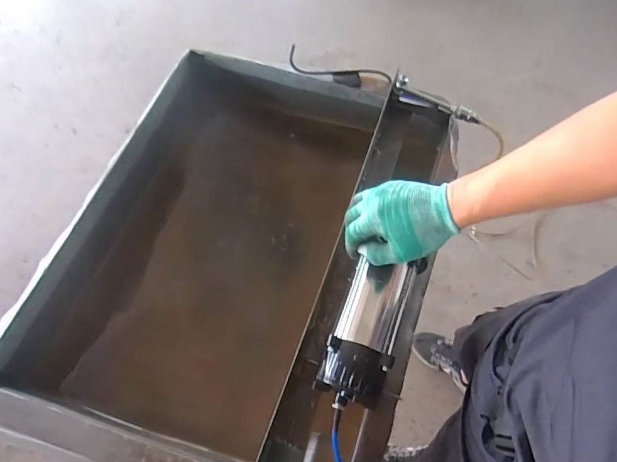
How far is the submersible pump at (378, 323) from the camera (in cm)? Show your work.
Opposite edges: (389, 266), (340, 408)
Actual span ≈ 20.3 cm
Span in pixels = √((389 - 340)² + (408 - 266)²) = 150 px
Focal length ≈ 410 px
Distance = focal length · actual span / span in pixels = 410 · 20.3 / 150 = 55.5 cm
